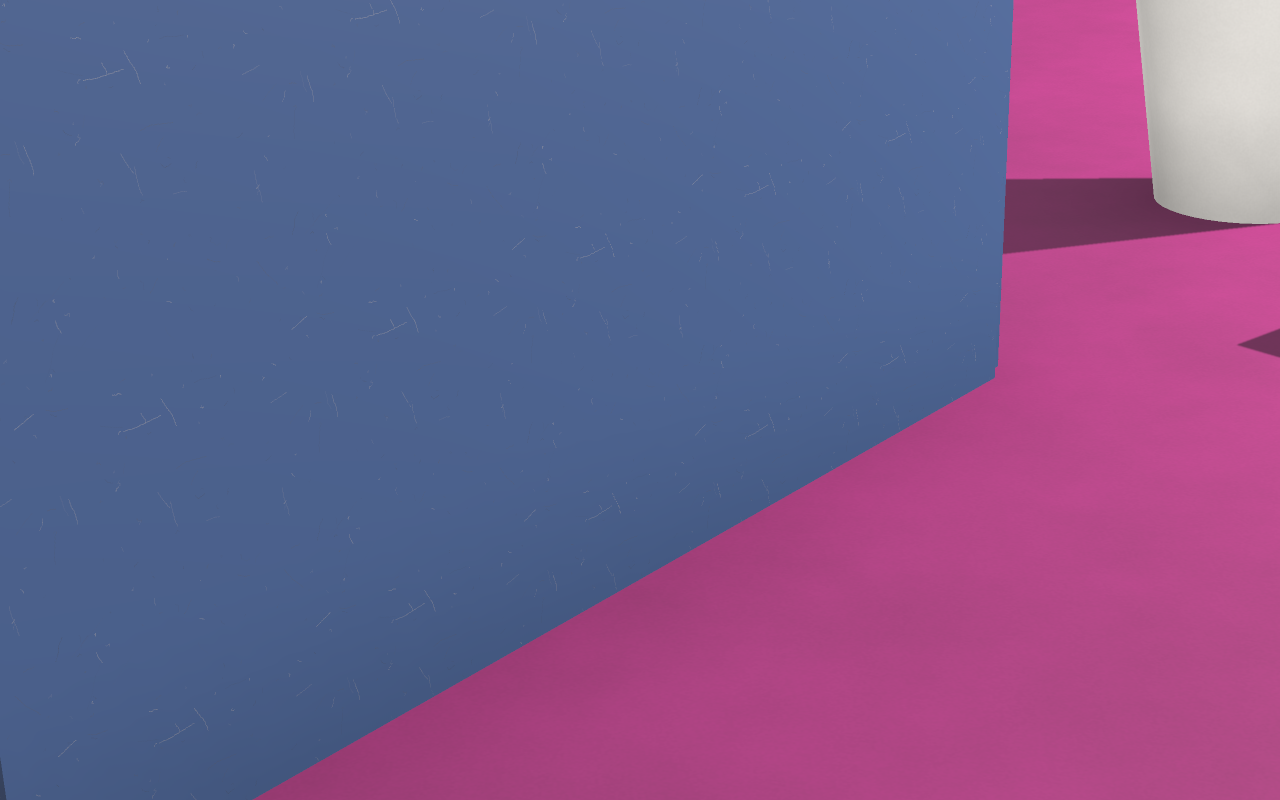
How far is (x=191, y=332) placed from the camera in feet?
1.040

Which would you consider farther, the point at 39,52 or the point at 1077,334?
the point at 1077,334

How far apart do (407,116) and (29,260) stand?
74 mm

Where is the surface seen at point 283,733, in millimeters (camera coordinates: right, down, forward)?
(-59, 55, 351)

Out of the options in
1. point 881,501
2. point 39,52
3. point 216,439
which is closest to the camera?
point 39,52

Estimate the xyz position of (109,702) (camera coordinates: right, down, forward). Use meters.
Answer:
(-0.080, 0.045, 0.320)

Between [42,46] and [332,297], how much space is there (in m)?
0.069

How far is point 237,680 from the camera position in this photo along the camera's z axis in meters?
0.340

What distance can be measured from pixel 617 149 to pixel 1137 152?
1.249 ft

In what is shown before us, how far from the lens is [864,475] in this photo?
0.469 metres

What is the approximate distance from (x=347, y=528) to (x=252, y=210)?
0.060 metres

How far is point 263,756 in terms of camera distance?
1.143 ft

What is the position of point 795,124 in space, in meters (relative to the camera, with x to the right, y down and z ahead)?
(0.032, -0.056, 0.432)

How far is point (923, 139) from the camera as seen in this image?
47.3 centimetres

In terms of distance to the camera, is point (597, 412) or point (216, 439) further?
point (597, 412)

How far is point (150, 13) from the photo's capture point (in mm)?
299

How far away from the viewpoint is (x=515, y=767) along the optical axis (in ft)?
1.169

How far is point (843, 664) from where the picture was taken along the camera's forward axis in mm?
388

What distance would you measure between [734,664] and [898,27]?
149 mm

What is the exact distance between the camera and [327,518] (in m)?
0.348

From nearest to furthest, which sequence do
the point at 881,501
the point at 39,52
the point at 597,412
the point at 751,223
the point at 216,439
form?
the point at 39,52, the point at 216,439, the point at 597,412, the point at 751,223, the point at 881,501

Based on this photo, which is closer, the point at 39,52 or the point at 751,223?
the point at 39,52

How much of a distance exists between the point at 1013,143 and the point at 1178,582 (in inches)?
13.67
